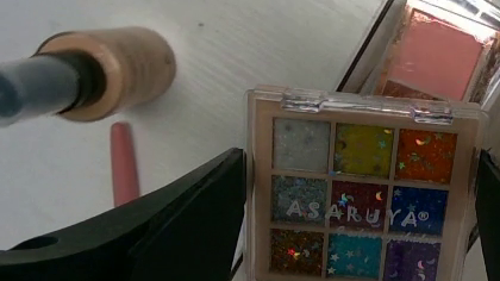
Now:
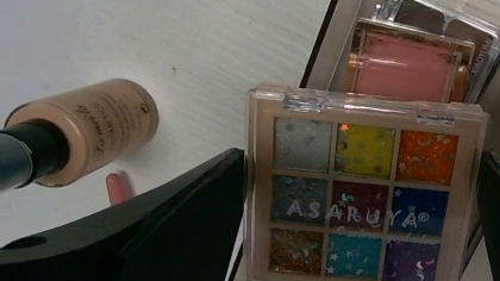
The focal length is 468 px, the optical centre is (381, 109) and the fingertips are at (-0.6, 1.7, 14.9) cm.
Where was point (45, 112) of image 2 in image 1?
[87, 43]
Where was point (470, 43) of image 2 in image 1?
out of view
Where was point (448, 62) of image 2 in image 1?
[481, 48]
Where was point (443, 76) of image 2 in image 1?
[472, 63]
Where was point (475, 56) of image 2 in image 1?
[499, 48]
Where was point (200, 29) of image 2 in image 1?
out of view
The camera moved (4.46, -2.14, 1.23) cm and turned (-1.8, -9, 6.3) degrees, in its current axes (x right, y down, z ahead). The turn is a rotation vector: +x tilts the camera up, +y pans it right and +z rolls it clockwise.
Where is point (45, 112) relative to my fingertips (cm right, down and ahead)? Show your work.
Match in image 1: (87, 43)
Lens distortion: small
With the camera's turn undone = (87, 43) rotated by (1.8, 9, -6.3) degrees = (174, 60)
Parallax in x = 174 − 45 = 129 px
Pixels from centre = 174 − 381 = -207 px
Depth = (focal length × move right − pixels from centre × move ahead) ÷ parallax = (468 × 4.46 − (-207) × 1.23) ÷ 129 = (2087.28 − (-254.61)) ÷ 129 = 2341.89 ÷ 129 = 18.2 cm
Right of the camera ≈ -13.3 cm
Down from the camera ≈ 0.1 cm
From the fingertips = (right, down, depth) − fingertips = (-13.3, 0.1, 18.2) − (-0.6, 1.7, 14.9) = (-12.7, -1.6, 3.3) cm
Would the fingertips close on that exact spot? no
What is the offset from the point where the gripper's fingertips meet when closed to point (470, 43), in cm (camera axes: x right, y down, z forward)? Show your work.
Match in image 1: out of view, so can't triangulate
Estimated depth ≈ 17.3 cm
Right of the camera = (x − centre x) × depth ÷ focal length = (470 − 381) × 17.3 ÷ 468 = 3.3 cm
Down from the camera = (y − centre y) × depth ÷ focal length = (43 − 109) × 17.3 ÷ 468 = -2.4 cm
From the fingertips = (right, down, depth) − fingertips = (3.3, -2.4, 17.3) − (-0.6, 1.7, 14.9) = (3.9, -4.1, 2.4) cm
Would the fingertips close on that exact spot? no
